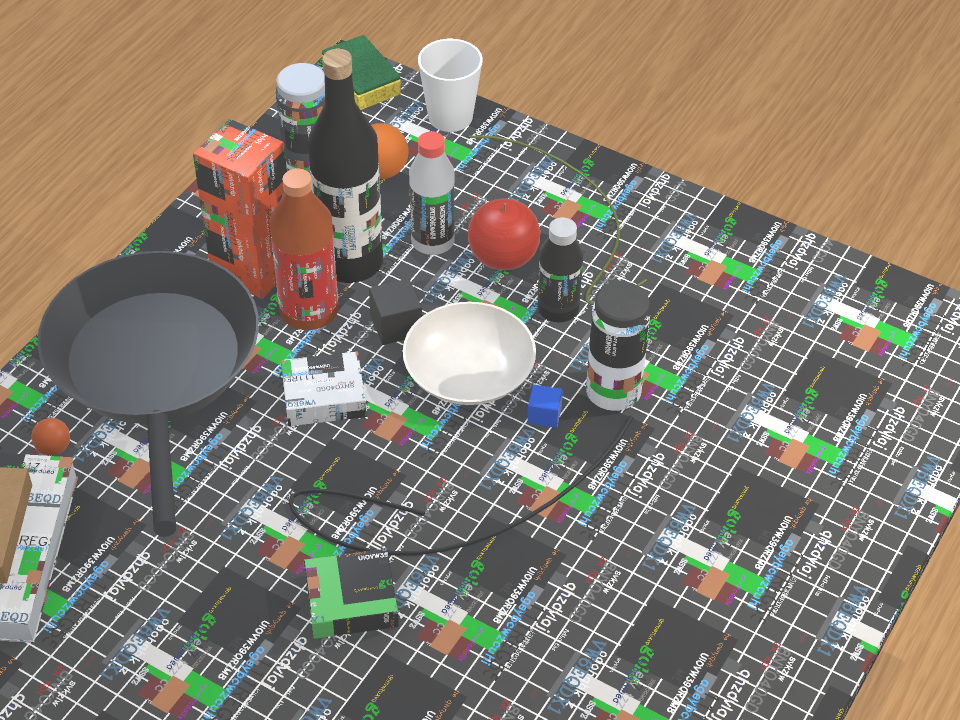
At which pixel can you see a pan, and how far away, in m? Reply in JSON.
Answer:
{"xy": [149, 346], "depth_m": 2.036}

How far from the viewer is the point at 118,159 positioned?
3456 mm

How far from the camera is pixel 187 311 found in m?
2.071

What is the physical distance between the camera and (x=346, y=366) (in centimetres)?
198.6

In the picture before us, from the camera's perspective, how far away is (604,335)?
1895 mm

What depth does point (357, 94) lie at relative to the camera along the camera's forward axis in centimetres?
228.1

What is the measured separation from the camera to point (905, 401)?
6.554 feet

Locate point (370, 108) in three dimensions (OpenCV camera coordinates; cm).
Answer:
(-13.8, -31.7, 230.5)

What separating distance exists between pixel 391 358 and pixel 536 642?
398 mm

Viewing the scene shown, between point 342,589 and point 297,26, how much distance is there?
2.134 m

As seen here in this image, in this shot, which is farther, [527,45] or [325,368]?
[527,45]

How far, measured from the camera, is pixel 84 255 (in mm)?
3291

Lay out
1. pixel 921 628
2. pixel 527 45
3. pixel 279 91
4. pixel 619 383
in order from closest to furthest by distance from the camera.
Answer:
1. pixel 619 383
2. pixel 279 91
3. pixel 921 628
4. pixel 527 45

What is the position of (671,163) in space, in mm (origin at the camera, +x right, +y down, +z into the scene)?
(362, -371, 3460)

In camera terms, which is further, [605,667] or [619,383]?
[619,383]

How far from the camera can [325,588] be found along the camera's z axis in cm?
179.9

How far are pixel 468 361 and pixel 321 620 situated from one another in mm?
381

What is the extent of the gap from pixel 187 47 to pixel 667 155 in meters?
0.992
